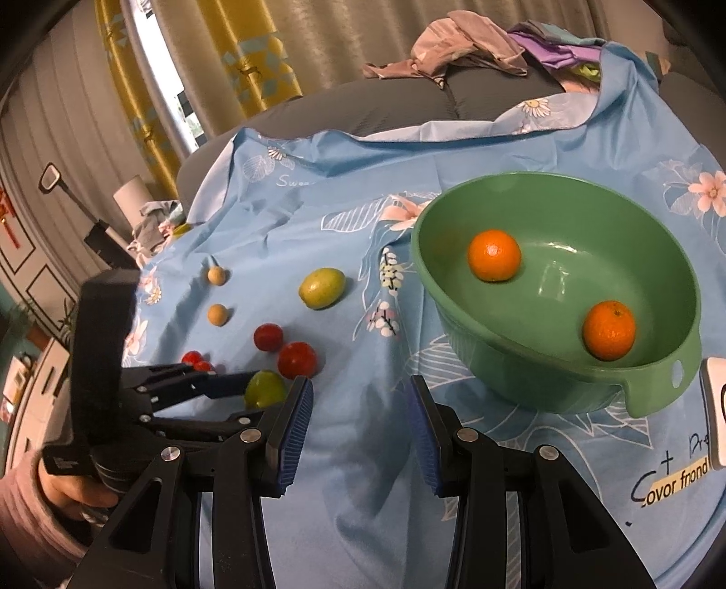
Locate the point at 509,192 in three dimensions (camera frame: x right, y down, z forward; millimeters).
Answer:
(133, -107, 209)

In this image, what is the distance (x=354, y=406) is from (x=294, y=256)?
0.788ft

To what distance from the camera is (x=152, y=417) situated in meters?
0.12

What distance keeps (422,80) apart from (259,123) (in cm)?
39.0

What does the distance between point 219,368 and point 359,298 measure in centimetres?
15.9

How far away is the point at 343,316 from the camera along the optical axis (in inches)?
9.97

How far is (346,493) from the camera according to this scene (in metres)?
0.12

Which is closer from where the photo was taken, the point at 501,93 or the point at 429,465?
the point at 429,465

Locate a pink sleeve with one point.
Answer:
(29,521)

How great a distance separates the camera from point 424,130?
46.6 cm

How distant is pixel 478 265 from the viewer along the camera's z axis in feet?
0.70

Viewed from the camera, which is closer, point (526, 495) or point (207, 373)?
point (526, 495)

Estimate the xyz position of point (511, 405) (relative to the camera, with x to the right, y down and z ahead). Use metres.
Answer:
(0.093, 0.059, 0.149)

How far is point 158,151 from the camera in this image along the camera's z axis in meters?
0.84

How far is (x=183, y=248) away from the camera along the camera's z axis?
50.6 centimetres

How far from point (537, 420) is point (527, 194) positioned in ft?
0.63

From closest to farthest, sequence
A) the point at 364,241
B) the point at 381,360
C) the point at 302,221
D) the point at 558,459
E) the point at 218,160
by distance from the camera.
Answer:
the point at 558,459 → the point at 381,360 → the point at 364,241 → the point at 302,221 → the point at 218,160

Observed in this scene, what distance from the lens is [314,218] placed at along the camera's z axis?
1.125 ft
